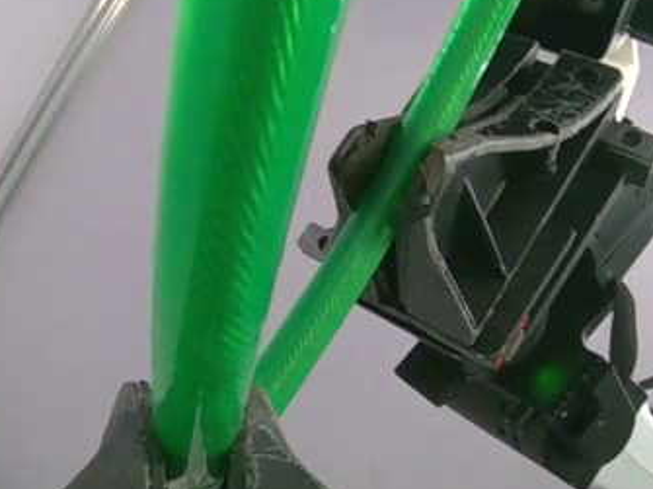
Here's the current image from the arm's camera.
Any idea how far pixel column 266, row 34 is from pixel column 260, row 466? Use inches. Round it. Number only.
2
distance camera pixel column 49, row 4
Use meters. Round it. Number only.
0.97
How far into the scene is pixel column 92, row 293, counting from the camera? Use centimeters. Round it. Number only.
100
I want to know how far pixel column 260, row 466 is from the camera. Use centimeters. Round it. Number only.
10
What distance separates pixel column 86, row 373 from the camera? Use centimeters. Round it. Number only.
98
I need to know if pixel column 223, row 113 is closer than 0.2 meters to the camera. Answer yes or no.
Yes.
